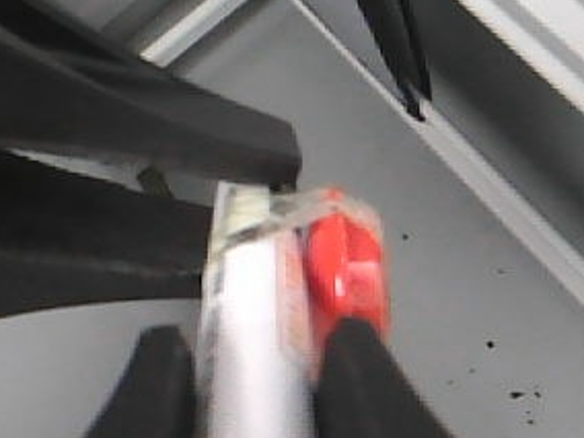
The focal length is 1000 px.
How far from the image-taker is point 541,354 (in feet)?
3.384

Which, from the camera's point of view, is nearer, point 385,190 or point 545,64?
point 545,64

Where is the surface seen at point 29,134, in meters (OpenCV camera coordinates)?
(-0.039, -0.012, 0.147)

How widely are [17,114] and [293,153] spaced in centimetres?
4.4

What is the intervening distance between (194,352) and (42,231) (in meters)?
0.061

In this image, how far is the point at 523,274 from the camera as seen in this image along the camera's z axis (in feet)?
3.483

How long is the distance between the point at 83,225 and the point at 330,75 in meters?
1.051

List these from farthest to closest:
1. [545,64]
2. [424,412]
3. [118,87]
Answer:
[545,64]
[118,87]
[424,412]

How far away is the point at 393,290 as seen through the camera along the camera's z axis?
1.101 metres

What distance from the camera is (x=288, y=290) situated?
125 millimetres

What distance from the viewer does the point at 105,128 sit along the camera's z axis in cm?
15.0

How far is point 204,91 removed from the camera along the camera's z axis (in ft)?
0.560

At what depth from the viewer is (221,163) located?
0.156 m

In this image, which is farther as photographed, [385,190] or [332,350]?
[385,190]

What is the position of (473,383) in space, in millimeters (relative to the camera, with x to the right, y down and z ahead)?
(183, 164, 1045)

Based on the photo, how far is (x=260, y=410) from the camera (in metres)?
0.095

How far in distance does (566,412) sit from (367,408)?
3.168ft

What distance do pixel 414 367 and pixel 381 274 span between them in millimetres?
946

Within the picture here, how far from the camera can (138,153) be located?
152 millimetres

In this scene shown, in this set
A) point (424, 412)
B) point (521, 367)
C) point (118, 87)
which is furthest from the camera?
point (521, 367)

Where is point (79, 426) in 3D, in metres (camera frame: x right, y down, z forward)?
(-0.240, 0.233, 1.159)

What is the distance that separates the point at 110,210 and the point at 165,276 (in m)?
0.018

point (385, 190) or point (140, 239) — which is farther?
point (385, 190)
